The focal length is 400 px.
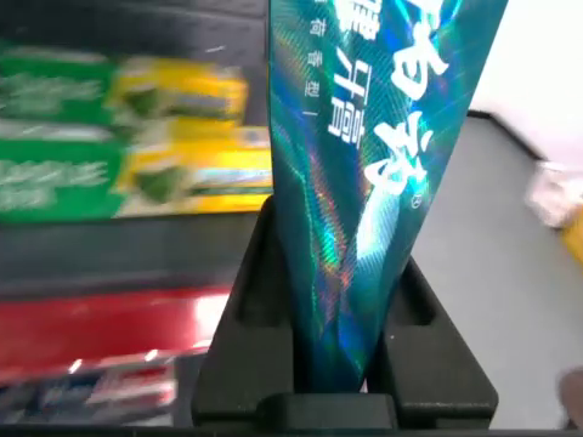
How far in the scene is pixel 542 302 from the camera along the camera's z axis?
151.6cm

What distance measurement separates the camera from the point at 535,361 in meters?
1.325

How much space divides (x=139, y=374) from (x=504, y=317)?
4.439 ft

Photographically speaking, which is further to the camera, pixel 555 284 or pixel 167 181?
pixel 555 284

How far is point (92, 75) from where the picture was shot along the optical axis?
28.7 cm

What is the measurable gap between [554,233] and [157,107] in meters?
2.007

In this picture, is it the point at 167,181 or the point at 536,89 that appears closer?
the point at 167,181

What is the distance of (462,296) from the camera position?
1.528 meters

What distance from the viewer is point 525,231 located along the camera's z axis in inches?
71.83

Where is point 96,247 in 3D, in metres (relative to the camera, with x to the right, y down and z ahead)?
(-0.111, 0.016, 0.227)

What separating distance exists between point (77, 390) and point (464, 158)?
7.370 ft

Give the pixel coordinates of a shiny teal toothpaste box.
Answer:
(379, 121)

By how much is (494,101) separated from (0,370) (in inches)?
118.18

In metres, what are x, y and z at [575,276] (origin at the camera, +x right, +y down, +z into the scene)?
(1.180, 0.241, 1.636)

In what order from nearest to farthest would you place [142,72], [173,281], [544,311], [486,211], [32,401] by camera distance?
[173,281]
[142,72]
[32,401]
[544,311]
[486,211]

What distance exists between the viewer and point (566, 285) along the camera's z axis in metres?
1.593

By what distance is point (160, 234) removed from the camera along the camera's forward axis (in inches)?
9.61

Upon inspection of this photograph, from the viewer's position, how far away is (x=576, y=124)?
208.1 centimetres
